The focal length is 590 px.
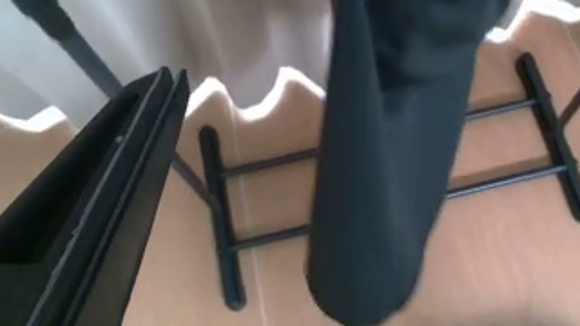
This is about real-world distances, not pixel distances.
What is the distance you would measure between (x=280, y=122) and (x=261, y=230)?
258mm

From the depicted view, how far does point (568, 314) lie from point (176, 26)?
0.96 m

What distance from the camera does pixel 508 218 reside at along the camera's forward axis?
125.0 centimetres

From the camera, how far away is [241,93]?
1347mm

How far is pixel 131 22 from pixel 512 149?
84.2 cm

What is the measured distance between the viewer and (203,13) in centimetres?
106.3

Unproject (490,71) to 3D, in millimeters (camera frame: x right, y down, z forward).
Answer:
(480, -219, 1370)

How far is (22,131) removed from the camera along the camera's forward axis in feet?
4.84

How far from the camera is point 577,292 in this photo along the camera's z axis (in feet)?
3.87

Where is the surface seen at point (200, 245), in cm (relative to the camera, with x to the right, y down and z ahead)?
(-18.7, 17.3, 131.8)

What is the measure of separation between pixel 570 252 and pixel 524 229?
102mm

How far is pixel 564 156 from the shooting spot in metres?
1.25

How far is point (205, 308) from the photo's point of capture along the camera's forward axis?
1.27 m

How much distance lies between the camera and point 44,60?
117.9cm

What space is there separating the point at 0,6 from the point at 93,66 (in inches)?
18.47

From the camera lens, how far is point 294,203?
4.328 feet

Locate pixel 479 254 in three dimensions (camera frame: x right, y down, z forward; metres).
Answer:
(0.399, 0.192, 1.234)
